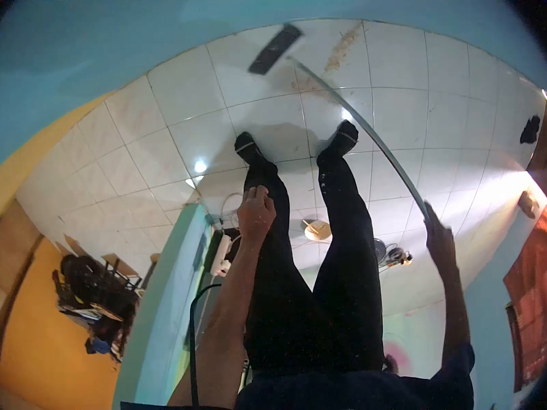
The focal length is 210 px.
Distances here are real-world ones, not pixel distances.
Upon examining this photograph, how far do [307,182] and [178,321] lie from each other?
0.866m

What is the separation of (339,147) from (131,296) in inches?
99.00

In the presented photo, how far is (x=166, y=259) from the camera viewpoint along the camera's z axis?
0.816m

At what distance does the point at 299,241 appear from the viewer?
1.166 meters

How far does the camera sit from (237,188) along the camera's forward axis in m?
1.048

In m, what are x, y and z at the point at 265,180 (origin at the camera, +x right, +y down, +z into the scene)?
(-0.030, -0.097, 0.829)

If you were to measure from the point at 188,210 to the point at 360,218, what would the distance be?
867 millimetres

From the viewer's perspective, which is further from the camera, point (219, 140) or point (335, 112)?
point (219, 140)

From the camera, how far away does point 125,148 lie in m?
0.884

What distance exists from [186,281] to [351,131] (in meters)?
0.988

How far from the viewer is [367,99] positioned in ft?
2.392

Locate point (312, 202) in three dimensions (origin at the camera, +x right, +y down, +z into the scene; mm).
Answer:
(199, -14, 1078)

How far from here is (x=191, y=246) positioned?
0.978 meters

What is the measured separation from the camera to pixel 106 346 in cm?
146.8

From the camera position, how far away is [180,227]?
982mm

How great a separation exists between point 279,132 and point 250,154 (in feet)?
0.511

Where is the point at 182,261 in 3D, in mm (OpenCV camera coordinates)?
(-417, 261, 885)

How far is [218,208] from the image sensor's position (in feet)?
3.776

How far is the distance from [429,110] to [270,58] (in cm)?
73.7
